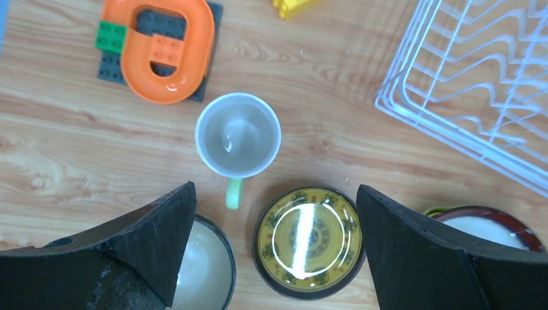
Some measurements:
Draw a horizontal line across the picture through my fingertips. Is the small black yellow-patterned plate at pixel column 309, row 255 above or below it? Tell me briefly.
In the picture, the small black yellow-patterned plate at pixel column 309, row 255 is below the fingertips.
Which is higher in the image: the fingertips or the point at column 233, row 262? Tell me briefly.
In the image, the fingertips appear higher than the point at column 233, row 262.
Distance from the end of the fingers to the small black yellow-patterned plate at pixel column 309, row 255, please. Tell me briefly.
Something like 25.0 cm.
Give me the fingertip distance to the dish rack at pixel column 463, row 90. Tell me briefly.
Close to 38.7 cm.
